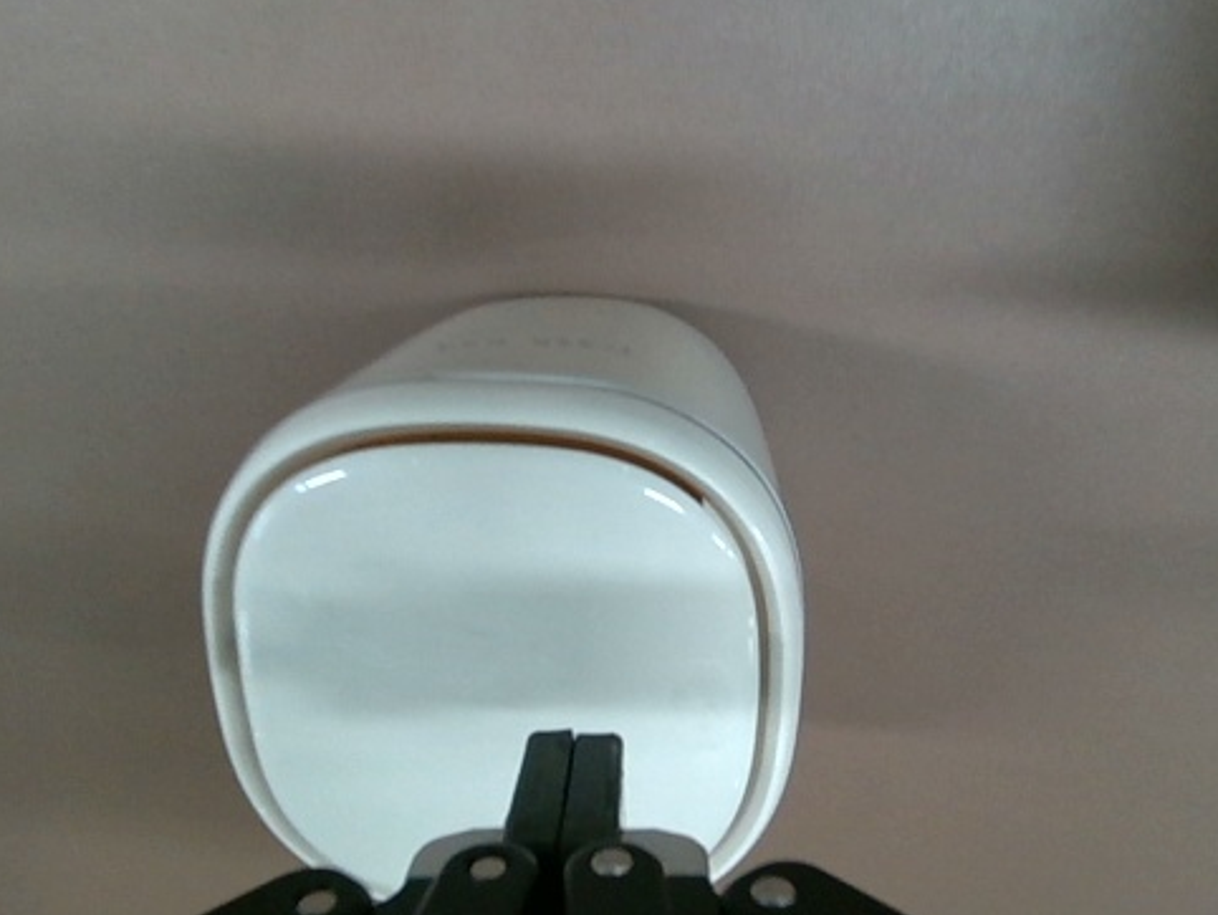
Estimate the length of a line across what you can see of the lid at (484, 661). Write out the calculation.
Physical size: about 11.9 cm
Edge pixels: (223, 680), (758, 642)
Size in the image = sqrt((758 - 223)^2 + (680 - 642)^2) = 536 px
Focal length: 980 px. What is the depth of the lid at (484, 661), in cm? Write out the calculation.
Distance = focal length * physical size / size in the image = 980 * 11.9 / 536 = 21.8 cm
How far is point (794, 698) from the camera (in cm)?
21.2
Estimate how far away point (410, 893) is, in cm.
10.9
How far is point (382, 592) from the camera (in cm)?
20.2
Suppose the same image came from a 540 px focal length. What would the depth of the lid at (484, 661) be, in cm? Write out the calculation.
Distance = focal length * physical size / size in the image = 540 * 11.9 / 536 = 12.0 cm
